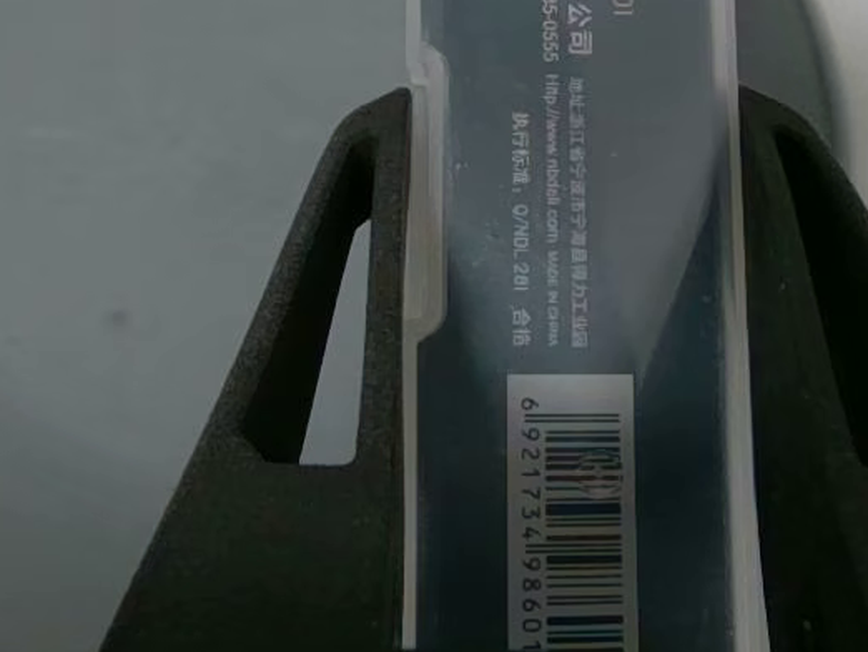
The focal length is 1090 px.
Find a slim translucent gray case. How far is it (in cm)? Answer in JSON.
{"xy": [581, 471], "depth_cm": 11.6}
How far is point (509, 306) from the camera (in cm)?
11.9
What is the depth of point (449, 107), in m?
0.122
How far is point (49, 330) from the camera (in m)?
0.219
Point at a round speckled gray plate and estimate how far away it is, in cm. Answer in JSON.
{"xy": [64, 30], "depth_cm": 24.3}
